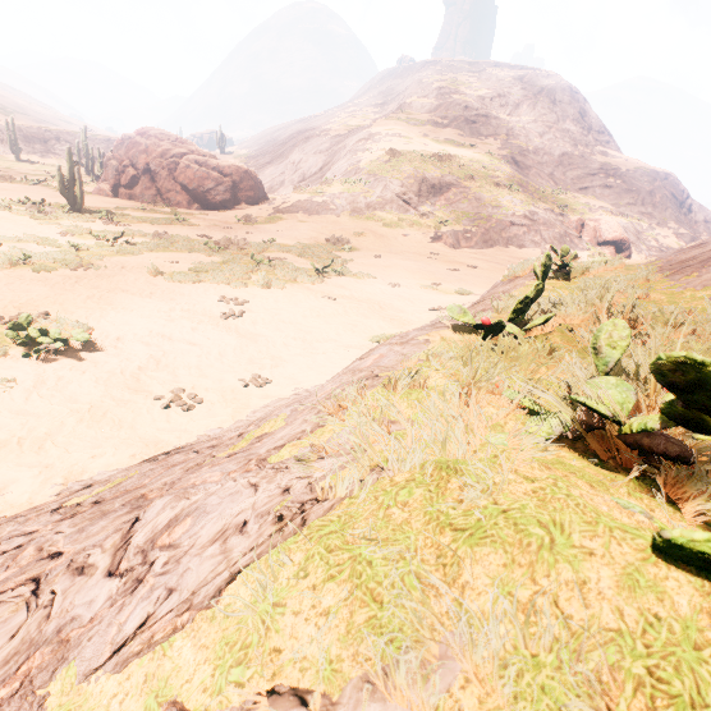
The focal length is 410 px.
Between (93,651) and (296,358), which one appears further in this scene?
(296,358)

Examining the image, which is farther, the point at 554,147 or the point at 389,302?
the point at 554,147

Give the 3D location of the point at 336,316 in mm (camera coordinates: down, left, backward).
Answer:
(-1060, 500, -10960)

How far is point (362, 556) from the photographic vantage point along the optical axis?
892 mm

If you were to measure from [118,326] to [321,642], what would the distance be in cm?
898

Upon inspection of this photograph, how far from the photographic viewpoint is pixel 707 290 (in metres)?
4.53

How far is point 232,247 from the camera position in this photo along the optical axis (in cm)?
1709

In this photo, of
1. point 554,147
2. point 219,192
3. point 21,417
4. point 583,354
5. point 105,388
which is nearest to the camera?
point 583,354

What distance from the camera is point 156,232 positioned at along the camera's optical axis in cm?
1698

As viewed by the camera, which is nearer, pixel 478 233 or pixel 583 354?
pixel 583 354

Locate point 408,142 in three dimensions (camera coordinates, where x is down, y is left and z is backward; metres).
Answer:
(-21.43, -5.32, -40.56)

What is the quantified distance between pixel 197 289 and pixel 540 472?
1172cm

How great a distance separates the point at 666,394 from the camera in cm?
132

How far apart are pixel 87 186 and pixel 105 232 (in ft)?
71.1

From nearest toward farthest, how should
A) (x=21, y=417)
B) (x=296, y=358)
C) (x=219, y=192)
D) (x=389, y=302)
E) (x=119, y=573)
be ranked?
(x=119, y=573) → (x=21, y=417) → (x=296, y=358) → (x=389, y=302) → (x=219, y=192)

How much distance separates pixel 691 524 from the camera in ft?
3.35

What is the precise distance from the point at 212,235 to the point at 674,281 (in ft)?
61.0

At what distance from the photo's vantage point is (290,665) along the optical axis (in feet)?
2.73

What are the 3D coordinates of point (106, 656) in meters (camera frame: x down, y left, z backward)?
(0.76, 0.63, -1.06)

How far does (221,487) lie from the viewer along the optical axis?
4.92 feet

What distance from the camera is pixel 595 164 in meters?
50.3

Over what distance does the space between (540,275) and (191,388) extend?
18.0 ft

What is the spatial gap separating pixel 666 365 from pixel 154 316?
386 inches
